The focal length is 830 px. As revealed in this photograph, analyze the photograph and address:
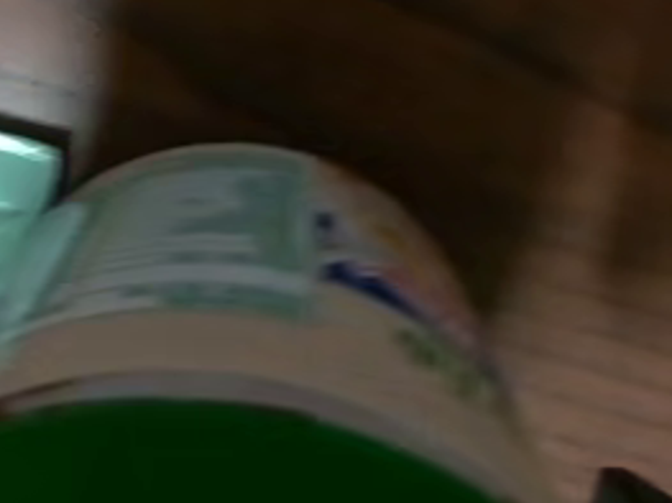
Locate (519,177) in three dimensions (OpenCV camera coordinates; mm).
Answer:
(24, -10, 113)

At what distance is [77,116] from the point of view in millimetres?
106

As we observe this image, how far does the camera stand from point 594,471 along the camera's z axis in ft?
0.435

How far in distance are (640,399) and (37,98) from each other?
0.096m

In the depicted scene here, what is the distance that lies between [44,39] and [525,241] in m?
0.069

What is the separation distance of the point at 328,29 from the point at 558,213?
4.0cm

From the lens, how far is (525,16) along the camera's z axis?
0.345ft

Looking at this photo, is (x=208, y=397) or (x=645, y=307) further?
(x=645, y=307)

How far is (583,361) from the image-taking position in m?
0.125

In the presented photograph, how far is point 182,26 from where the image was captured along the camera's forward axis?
0.336 ft

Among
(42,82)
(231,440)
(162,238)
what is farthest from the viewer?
(42,82)

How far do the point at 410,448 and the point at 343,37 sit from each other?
6.1cm

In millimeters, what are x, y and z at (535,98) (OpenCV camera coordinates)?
(25, -19, 109)

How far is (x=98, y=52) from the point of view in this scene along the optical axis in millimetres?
103

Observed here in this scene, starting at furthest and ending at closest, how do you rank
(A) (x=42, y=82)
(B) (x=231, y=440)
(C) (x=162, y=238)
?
(A) (x=42, y=82) → (C) (x=162, y=238) → (B) (x=231, y=440)

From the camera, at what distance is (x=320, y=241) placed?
0.083 metres

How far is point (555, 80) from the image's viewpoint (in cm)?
10.8

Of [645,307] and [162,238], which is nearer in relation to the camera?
[162,238]

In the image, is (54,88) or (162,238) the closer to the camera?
(162,238)

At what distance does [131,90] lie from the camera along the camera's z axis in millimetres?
105

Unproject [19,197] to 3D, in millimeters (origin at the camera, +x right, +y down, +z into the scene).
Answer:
(-42, -7, 106)

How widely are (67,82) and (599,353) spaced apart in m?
0.083
